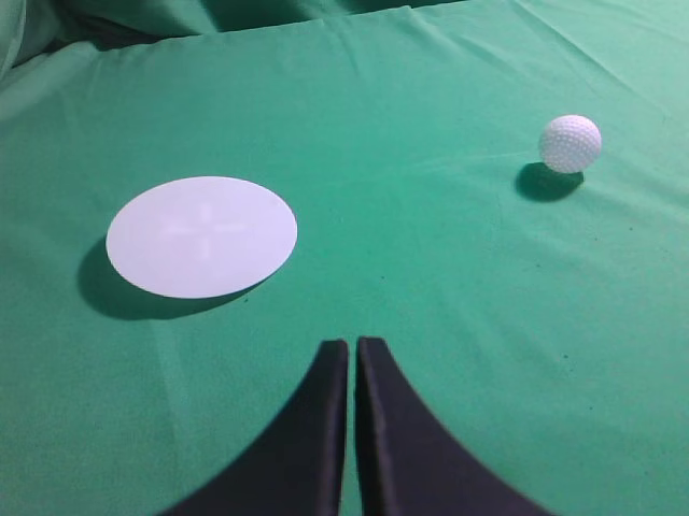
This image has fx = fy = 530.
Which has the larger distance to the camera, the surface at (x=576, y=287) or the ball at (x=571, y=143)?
the ball at (x=571, y=143)

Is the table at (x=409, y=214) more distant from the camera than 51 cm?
nope

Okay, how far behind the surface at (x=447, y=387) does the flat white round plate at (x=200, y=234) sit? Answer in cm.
approximately 8.9 cm

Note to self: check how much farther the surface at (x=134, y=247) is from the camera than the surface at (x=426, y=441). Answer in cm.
approximately 25.3 cm

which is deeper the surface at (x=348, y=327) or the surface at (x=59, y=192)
the surface at (x=59, y=192)

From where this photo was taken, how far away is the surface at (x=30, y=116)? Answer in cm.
approximately 50.5 cm

